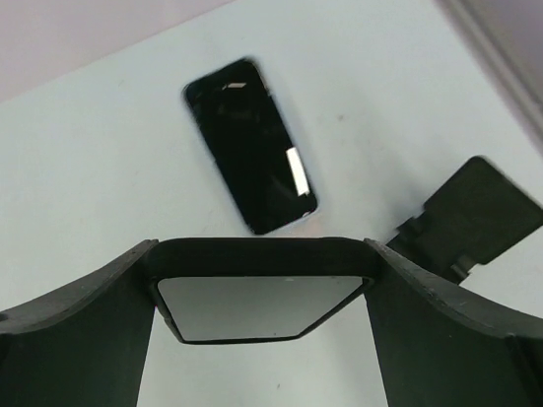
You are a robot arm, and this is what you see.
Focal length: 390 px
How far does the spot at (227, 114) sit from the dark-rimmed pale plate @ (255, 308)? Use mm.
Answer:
About 205 millimeters
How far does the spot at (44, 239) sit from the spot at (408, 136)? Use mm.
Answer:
About 454 millimeters
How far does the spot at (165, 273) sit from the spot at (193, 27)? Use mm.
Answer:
About 508 millimeters
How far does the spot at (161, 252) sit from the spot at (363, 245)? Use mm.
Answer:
About 64 millimeters
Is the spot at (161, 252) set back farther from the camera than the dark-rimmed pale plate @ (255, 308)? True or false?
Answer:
False
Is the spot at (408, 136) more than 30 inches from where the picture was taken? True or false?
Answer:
False
